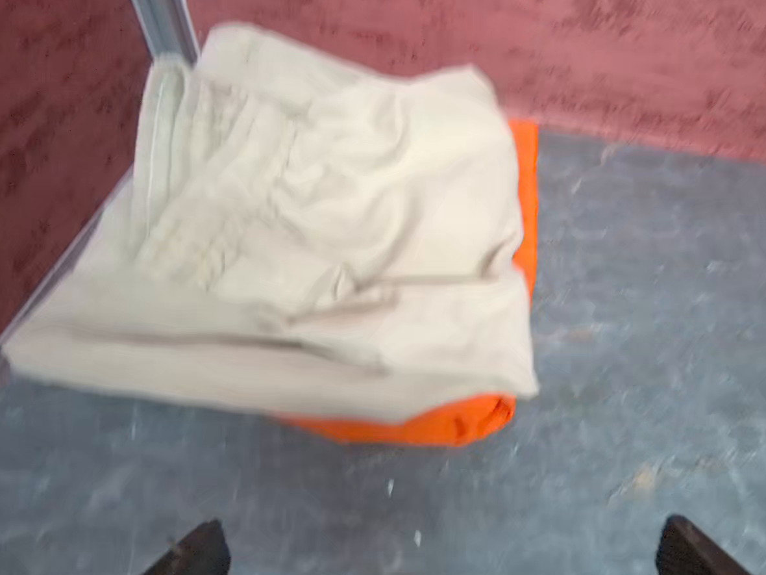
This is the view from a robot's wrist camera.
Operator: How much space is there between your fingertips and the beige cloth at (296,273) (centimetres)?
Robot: approximately 19.3cm
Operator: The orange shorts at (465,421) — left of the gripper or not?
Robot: no
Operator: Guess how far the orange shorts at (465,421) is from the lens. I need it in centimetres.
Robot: approximately 26.1cm
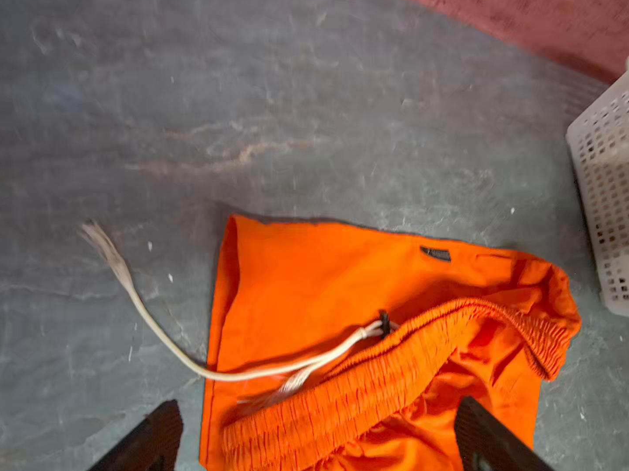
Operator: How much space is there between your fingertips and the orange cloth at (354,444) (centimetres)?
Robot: approximately 17.9cm
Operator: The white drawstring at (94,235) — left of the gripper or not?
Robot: yes
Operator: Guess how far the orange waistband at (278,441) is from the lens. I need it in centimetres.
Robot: approximately 21.9cm
